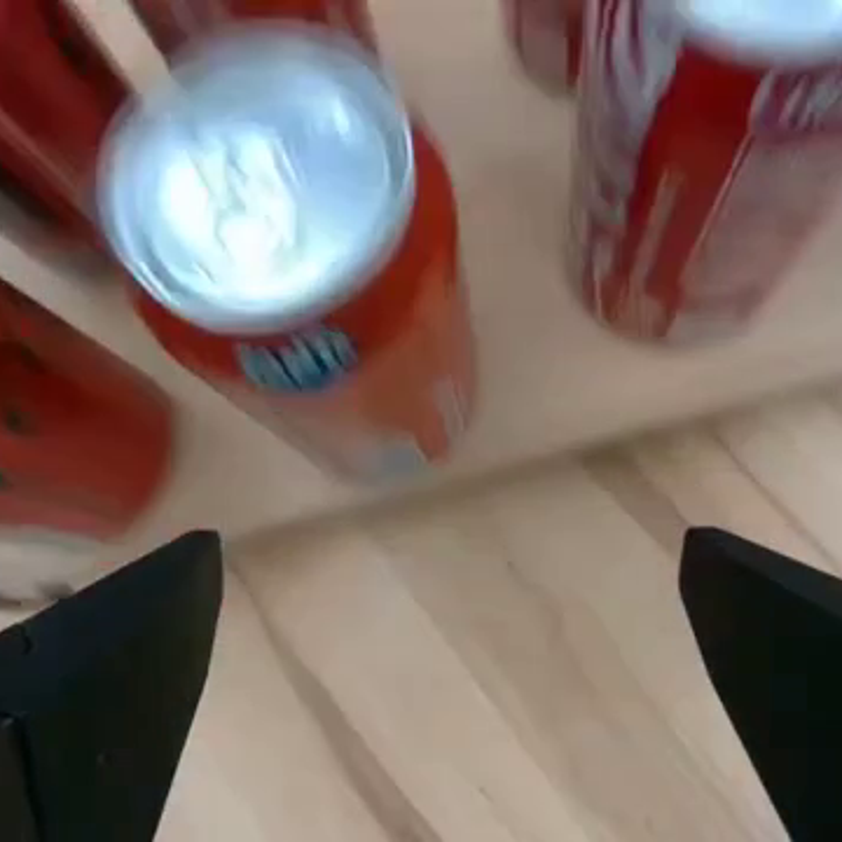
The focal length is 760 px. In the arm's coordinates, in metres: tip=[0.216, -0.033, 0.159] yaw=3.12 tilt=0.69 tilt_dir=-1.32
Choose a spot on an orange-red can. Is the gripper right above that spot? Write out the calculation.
Orange-red can: at (291, 246)
Where the gripper would land: (521, 617)
Offset right in the image ≈ -0.028 m
Offset up in the image ≈ 0.053 m
Image right, in the arm's axes = (cos(yaw), sin(yaw)) = (cos(3.12), sin(3.12)) = (-1.000, 0.022)
Image up, in the arm's axes = (-sin(yaw), cos(yaw)) = (-0.022, -1.000)
Move = offset right × image right + offset up × image up = -0.028 × (-1.000, 0.022) + 0.053 × (-0.022, -1.000) = (0.027, -0.054) m
New position = tip + move = (0.216, -0.033) + (0.027, -0.054) = (0.243, -0.087) m
Length of the move = √(0.027² + (-0.054)²) = 0.060 m
Lined up (within 0.02 m)? 0.060 ≥ 0.02, so no
